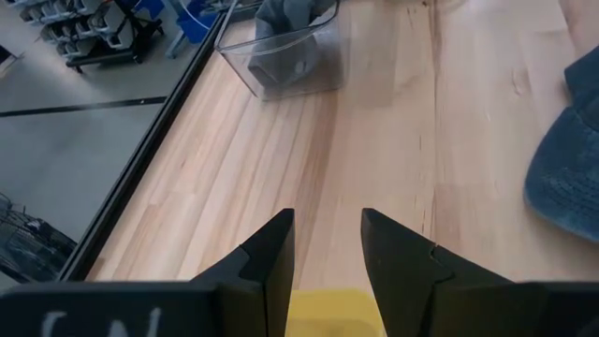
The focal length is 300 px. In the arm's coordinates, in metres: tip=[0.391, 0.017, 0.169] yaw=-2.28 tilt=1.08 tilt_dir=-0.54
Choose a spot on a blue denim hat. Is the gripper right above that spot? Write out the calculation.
Blue denim hat: pixel (562, 177)
Spot straight below the gripper: (382, 332)
Gap right in the image ≈ 0.159 m
Gap up in the image ≈ 0.093 m
Image right, in the arm's axes = (cos(yaw), sin(yaw)) = (cos(-2.28), sin(-2.28)) = (-0.651, -0.759)
Image up, in the arm's axes = (-sin(yaw), cos(yaw)) = (0.759, -0.651)
Move = gap right × image right + gap up × image up = 0.159 × (-0.651, -0.759) + 0.093 × (0.759, -0.651) = (-0.033, -0.181) m
New position = tip + move = (0.391, 0.017) + (-0.033, -0.181) = (0.358, -0.164) m
Distance to move = √((-0.033)² + (-0.181)²) = 0.184 m
Lined up (within 0.02 m)? 0.184 ≥ 0.02, so no
